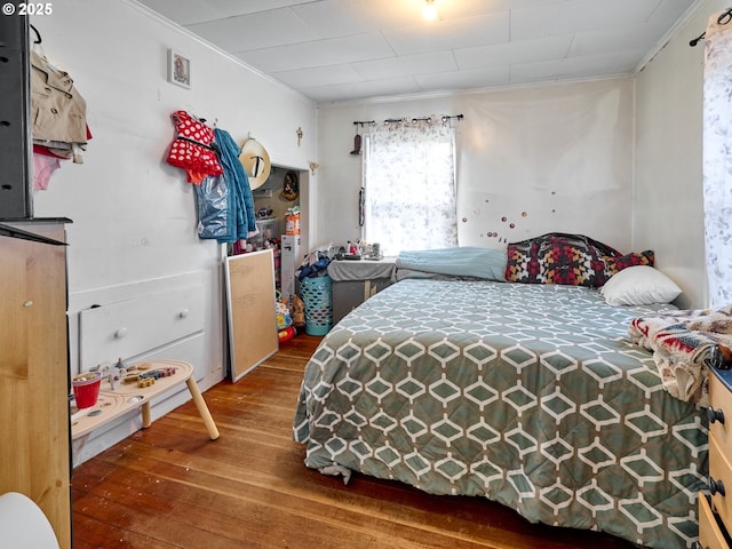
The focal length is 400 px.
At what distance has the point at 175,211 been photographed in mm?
2604

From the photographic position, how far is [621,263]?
3.16 metres

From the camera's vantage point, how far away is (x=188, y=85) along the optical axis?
105 inches

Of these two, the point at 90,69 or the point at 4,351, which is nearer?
the point at 4,351

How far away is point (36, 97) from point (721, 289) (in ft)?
10.1

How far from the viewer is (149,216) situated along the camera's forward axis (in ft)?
7.90

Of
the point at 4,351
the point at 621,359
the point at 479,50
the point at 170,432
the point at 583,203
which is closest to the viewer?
the point at 4,351

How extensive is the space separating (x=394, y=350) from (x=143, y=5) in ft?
7.80

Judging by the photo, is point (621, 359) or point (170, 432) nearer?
point (621, 359)

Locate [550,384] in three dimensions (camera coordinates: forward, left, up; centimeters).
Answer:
(158, -73, -43)

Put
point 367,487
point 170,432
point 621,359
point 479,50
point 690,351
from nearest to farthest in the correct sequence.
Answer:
point 690,351 < point 621,359 < point 367,487 < point 170,432 < point 479,50

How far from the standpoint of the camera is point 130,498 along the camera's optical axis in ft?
5.78

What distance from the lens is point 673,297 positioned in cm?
251

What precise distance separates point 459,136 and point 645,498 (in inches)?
132

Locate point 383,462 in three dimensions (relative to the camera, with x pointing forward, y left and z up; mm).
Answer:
(1833, -81, -858)

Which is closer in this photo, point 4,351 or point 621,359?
point 4,351

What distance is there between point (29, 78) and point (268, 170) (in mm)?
2792

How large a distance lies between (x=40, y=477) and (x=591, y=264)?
361 centimetres

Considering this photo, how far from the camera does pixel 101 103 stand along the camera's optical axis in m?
2.08

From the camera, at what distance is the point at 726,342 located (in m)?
1.27

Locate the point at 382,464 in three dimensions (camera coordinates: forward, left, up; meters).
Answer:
(1.83, -0.08, -0.87)

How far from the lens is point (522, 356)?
165cm

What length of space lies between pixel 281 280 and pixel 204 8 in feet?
8.45
